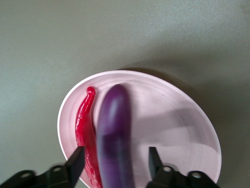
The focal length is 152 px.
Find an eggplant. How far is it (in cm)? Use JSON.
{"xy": [114, 133], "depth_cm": 16.0}
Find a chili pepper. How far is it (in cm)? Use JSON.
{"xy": [85, 125], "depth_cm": 19.1}
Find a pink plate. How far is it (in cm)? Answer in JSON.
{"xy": [183, 125], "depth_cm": 16.5}
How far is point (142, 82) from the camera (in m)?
0.160
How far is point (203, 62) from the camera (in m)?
0.145
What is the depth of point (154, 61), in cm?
15.9
